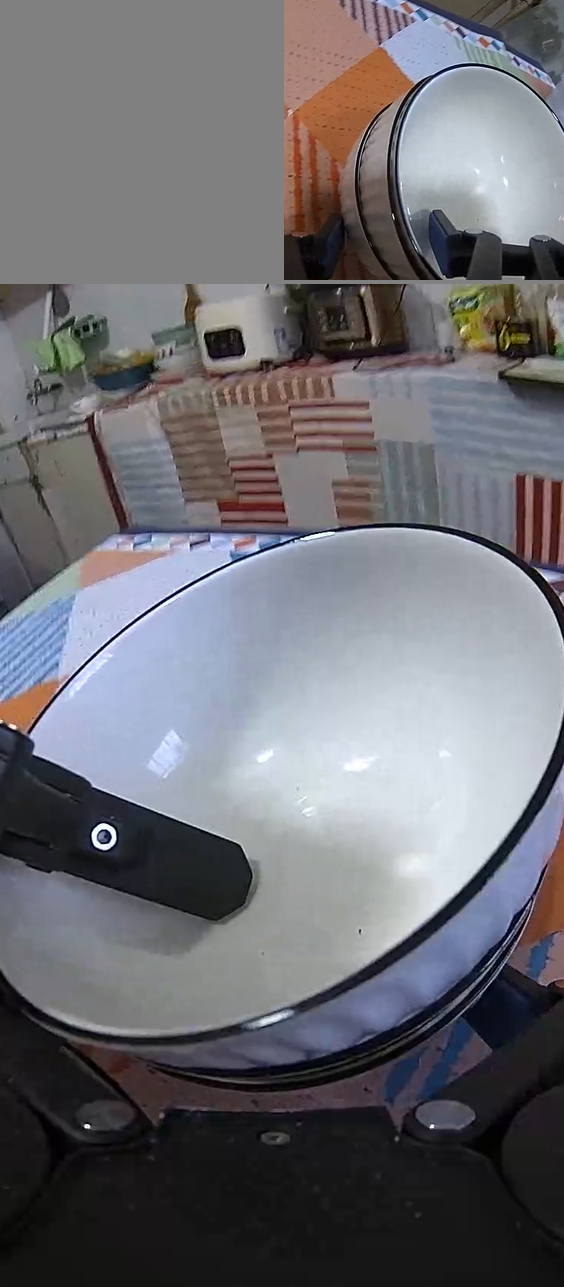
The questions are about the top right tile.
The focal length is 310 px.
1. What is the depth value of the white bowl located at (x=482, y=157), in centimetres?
approximately 18.1 cm
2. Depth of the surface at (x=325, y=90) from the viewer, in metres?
approximately 0.229 m
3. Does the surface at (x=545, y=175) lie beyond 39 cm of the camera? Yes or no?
no
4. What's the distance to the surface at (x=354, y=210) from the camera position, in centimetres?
approximately 12.7 cm
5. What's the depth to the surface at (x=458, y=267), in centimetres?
approximately 10.4 cm
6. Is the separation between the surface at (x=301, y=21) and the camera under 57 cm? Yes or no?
yes
